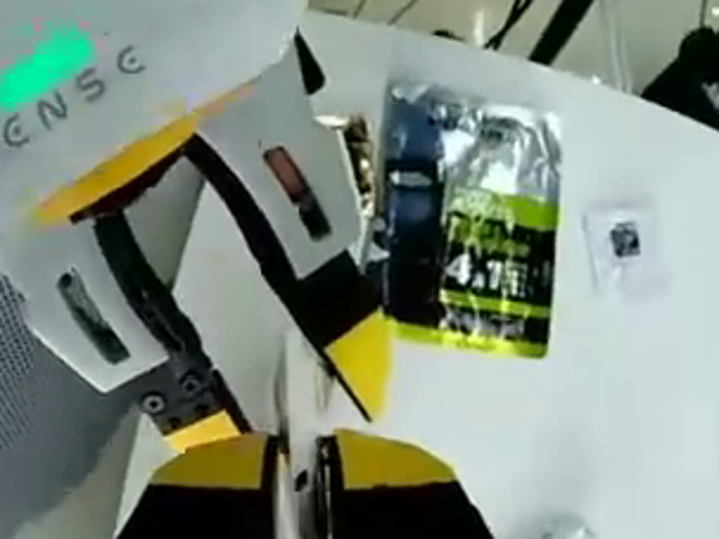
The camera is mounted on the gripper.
deeper of the spot at column 119, row 278 and the spot at column 717, row 309: the spot at column 717, row 309
the spot at column 58, row 89 camera range: 3.3 centimetres
dist the spot at column 660, row 39 to the spot at column 257, row 131: 161.8 centimetres
